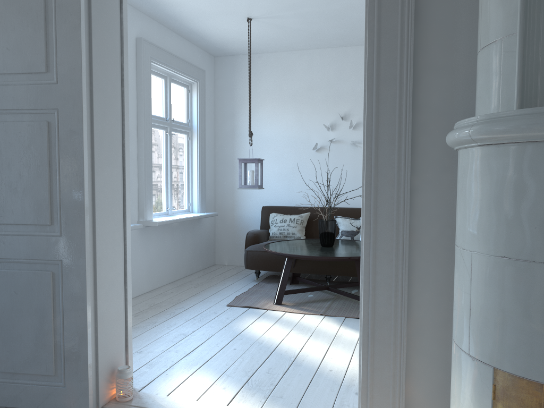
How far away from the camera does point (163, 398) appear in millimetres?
2481

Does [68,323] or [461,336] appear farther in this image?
[68,323]

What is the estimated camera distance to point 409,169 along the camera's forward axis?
71.3 inches

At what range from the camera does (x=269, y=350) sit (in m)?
3.21

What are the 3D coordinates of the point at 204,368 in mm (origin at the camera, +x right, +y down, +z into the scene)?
(-416, 960, 2895)

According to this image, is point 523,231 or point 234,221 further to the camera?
point 234,221

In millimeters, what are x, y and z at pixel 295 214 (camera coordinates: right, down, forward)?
(294, 21, 5860)

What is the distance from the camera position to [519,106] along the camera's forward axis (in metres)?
1.30

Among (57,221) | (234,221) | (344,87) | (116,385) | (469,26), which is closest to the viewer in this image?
(469,26)

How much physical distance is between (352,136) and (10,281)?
14.4 ft

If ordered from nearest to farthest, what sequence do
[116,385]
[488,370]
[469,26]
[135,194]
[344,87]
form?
[488,370]
[469,26]
[116,385]
[135,194]
[344,87]

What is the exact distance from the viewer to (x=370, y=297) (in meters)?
1.89

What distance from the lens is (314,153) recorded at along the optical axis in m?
6.00

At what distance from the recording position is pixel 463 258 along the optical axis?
147 centimetres

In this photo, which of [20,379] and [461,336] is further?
[20,379]

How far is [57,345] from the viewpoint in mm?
2297

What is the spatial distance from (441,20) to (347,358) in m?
2.12

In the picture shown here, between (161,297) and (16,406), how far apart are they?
231 cm

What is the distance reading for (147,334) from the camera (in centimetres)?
354

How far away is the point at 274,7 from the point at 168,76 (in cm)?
146

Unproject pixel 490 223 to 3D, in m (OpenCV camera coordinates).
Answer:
(0.62, 0.03, 1.33)

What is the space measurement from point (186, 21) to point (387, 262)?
4000 mm

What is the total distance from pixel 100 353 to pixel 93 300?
0.89 feet
